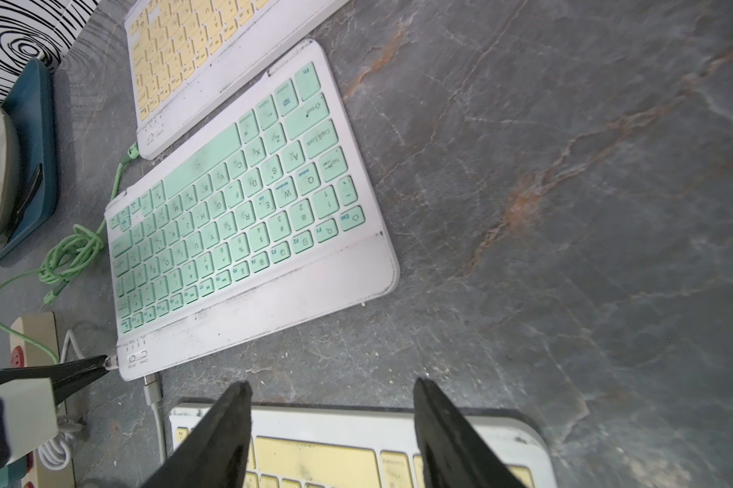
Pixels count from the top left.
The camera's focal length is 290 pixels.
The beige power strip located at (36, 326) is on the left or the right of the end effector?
Left

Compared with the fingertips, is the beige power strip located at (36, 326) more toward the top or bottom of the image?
Top

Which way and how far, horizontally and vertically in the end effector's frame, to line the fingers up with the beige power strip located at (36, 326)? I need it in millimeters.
Left by 355 millimeters / down by 156 millimeters

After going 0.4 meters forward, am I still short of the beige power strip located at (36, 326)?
No

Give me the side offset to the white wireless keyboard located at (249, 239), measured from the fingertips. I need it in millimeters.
Left by 57 millimeters

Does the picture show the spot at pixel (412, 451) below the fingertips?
Yes

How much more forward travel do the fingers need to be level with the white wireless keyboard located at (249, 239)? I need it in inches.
4.1 inches

